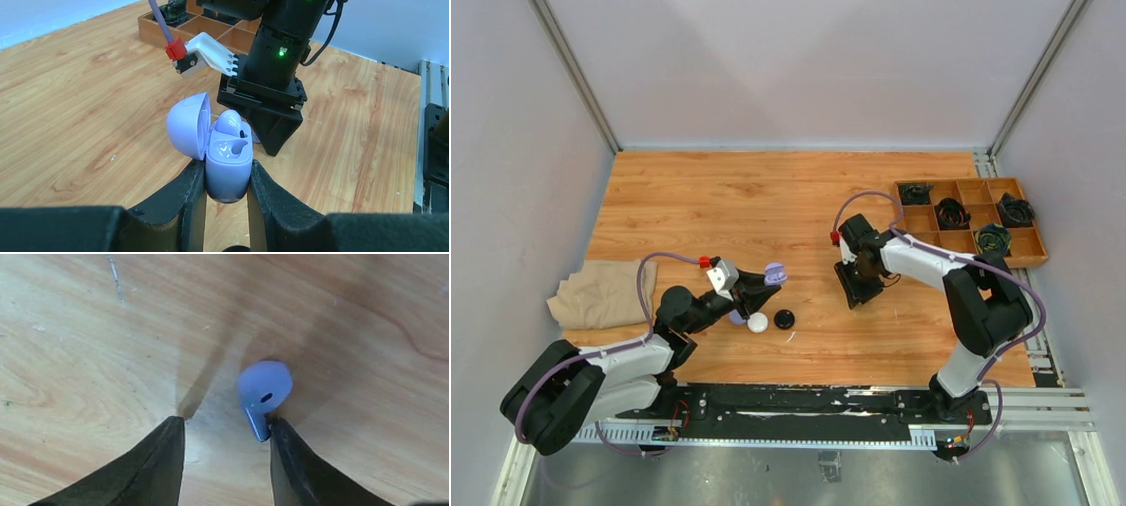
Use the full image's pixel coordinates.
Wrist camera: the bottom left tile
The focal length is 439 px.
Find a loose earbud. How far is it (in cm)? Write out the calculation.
Location: (263, 387)
Edge pixels: (237, 385), (279, 406)
Size in pixels = √((279 − 237)² + (406 − 385)²) = 47 px
Real size ≈ 1.5 cm
Depth = focal length × real size / size in pixels = 439 × 1.5 / 47 = 14.0 cm
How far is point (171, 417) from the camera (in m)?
0.146
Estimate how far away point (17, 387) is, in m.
0.153
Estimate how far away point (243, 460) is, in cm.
16.3
